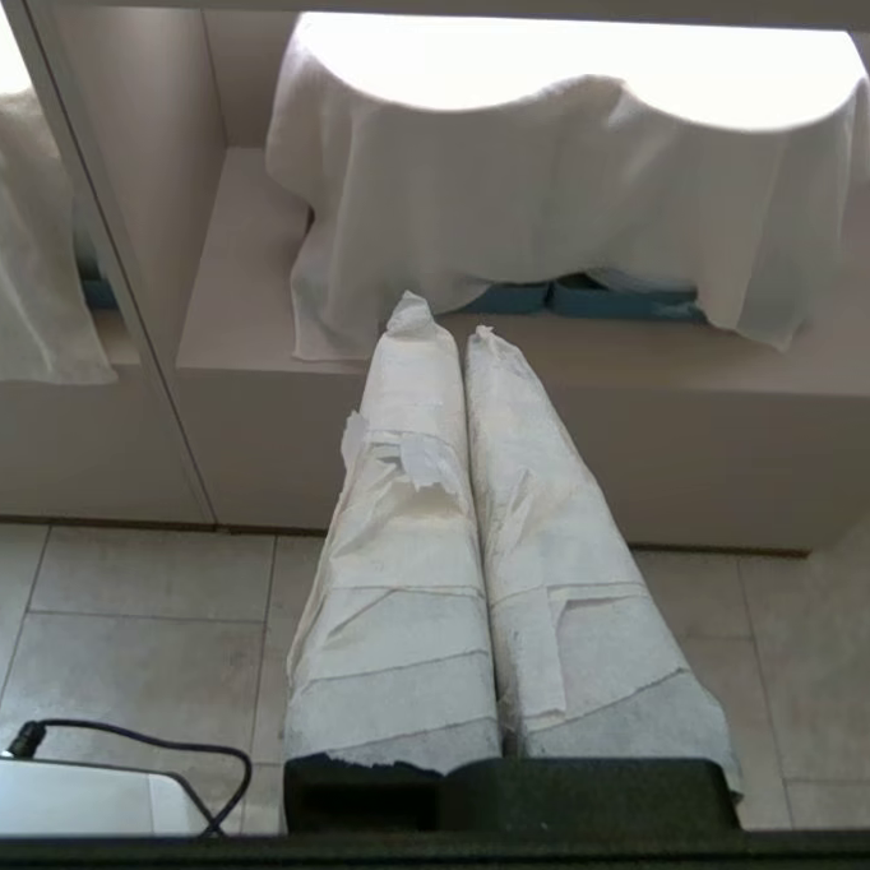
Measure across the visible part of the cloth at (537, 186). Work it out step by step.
Actual span ≈ 53.6 cm
Edges: (285, 186), (850, 186)
Span in pixels = 850 - 285 = 565 px
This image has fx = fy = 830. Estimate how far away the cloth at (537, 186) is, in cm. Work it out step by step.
Depth = focal length · actual span / span in pixels = 830 · 53.6 / 565 = 78.7 cm
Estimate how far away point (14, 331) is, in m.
0.83
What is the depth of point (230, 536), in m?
1.18
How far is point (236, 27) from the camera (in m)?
0.88
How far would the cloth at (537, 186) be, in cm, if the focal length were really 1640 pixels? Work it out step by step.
Depth = focal length · actual span / span in pixels = 1640 · 53.6 / 565 = 155.6 cm
